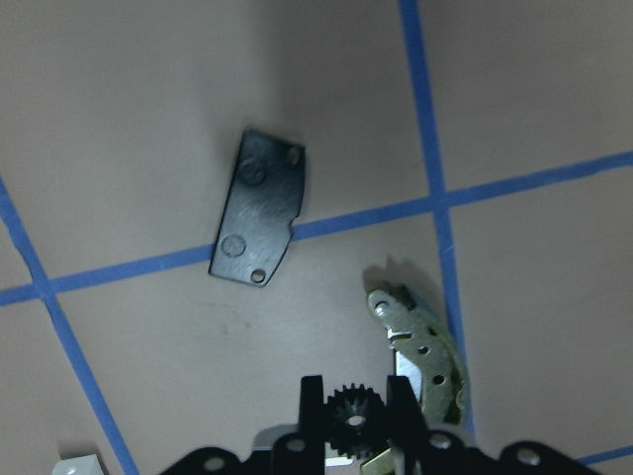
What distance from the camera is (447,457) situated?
0.11 metres

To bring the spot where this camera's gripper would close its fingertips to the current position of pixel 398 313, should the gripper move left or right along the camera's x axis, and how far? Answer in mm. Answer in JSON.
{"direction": "right", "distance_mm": 35}

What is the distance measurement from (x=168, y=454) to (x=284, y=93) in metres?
0.26

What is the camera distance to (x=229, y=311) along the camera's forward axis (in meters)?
0.29

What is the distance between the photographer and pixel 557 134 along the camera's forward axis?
0.27 meters

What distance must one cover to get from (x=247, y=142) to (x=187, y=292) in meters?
0.10

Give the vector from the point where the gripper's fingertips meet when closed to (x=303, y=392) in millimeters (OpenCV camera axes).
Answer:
(-17, -10, -18)

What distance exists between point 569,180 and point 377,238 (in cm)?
12.1

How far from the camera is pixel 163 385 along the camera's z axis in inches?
11.88

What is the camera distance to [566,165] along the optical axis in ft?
0.90

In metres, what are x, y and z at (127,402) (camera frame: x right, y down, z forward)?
(-0.127, 0.108, 0.304)

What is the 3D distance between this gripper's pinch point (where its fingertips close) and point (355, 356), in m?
0.15

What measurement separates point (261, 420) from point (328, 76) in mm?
229

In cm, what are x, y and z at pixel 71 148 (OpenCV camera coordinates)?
(-13.3, -4.9, 24.7)

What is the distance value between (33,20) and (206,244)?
142mm

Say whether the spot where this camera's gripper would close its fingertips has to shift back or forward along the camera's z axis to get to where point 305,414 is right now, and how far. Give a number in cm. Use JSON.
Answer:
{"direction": "back", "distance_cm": 3.0}

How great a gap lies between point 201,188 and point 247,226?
0.111 ft

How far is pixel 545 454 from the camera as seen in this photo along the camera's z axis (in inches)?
4.09

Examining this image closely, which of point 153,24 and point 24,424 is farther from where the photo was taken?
point 24,424

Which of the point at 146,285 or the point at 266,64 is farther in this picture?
the point at 146,285

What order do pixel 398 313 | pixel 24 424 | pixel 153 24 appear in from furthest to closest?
1. pixel 24 424
2. pixel 398 313
3. pixel 153 24

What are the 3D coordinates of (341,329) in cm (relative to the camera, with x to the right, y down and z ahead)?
(1.5, 5.8, 29.8)

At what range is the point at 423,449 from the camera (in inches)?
4.35

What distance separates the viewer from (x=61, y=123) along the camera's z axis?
24.2 centimetres

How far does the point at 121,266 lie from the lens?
0.891ft

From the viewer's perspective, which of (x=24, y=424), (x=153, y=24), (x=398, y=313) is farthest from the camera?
(x=24, y=424)

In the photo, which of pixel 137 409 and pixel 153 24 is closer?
pixel 153 24
